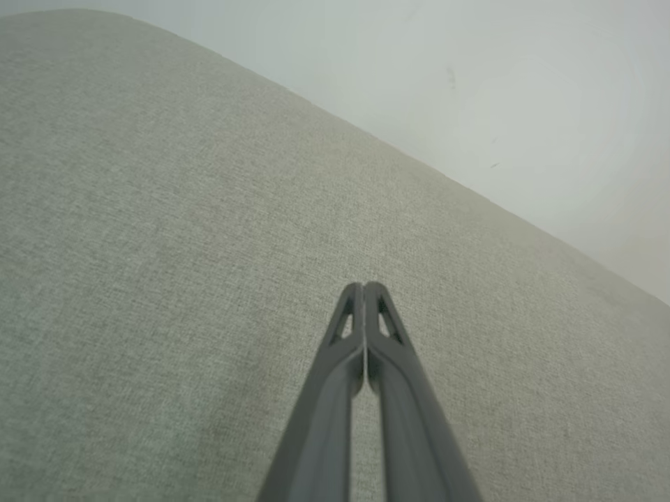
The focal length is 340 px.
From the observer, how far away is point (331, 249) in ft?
0.714

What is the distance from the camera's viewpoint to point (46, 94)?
214 mm

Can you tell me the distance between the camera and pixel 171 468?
12.2 centimetres

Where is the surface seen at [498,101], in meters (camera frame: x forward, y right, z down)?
(0.554, 0.276, -0.254)

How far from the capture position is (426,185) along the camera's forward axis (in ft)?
1.167

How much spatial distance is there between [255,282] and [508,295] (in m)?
0.202

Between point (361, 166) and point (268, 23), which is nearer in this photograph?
point (361, 166)

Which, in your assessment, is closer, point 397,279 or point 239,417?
point 239,417

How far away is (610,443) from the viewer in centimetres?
21.5

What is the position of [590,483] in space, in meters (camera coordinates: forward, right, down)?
(0.190, 0.149, 0.137)

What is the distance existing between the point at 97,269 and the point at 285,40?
0.520m

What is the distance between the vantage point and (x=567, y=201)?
654 millimetres

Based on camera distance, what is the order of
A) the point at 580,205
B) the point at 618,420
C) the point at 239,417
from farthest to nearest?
the point at 580,205 → the point at 618,420 → the point at 239,417

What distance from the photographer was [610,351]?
28.4 cm

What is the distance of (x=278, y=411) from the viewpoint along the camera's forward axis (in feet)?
0.476

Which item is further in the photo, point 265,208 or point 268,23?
point 268,23

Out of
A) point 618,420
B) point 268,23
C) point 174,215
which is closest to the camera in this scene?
point 174,215

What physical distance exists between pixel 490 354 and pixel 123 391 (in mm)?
199

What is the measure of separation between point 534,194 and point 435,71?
0.316 meters

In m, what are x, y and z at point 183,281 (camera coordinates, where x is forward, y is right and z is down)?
(0.164, -0.071, 0.014)

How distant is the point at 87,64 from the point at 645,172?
2.776 ft

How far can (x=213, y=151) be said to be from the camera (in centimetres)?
23.8

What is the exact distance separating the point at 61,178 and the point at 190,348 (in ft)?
0.371
